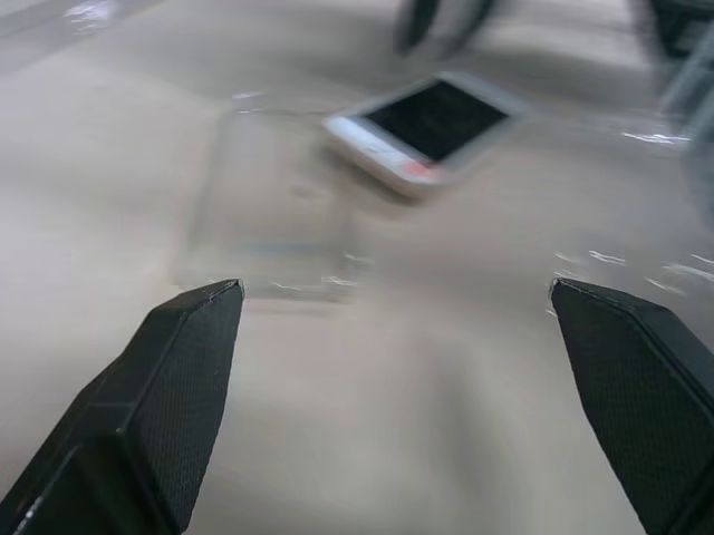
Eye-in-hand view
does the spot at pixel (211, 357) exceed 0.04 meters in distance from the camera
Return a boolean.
true
